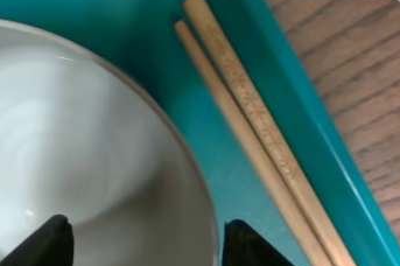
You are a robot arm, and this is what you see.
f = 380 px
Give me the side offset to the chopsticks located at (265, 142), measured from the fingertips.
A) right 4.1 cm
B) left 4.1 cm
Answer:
A
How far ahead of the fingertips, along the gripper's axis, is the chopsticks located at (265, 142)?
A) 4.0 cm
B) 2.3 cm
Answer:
A
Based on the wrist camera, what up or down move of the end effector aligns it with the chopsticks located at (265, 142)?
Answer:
Up 0.2 cm
